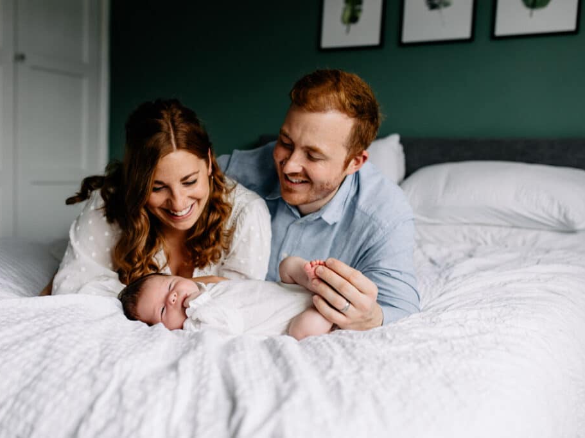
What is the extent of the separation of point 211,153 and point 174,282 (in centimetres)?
45

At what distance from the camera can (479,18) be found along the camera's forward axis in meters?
2.95

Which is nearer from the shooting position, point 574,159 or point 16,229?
point 574,159

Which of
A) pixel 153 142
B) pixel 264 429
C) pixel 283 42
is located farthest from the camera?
pixel 283 42

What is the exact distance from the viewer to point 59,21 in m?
3.91

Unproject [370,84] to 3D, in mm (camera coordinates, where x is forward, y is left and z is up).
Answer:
(3264, -453, 788)

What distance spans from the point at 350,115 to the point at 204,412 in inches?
38.2

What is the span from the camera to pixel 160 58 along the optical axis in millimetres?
4064

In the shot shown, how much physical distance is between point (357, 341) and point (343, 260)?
25.0 inches

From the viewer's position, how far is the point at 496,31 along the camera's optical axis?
9.50ft

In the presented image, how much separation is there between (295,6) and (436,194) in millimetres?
1681

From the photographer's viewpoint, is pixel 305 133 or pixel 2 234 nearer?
pixel 305 133

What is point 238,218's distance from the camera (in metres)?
1.64

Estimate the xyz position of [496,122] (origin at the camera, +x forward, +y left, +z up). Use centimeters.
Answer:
(295, -107, 51)

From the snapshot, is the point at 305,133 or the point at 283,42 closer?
the point at 305,133

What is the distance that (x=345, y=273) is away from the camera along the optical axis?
119 cm

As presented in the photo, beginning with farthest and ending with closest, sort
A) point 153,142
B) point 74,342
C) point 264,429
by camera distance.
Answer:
1. point 153,142
2. point 74,342
3. point 264,429

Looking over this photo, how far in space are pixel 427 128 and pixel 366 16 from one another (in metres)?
0.75

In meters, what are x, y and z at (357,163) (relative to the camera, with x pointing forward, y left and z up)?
(1.65, -0.19, 0.16)

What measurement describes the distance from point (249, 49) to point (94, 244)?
2493mm

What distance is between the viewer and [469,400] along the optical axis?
0.86 m

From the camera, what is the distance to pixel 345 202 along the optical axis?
5.56 feet

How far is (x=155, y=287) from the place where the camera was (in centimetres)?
136
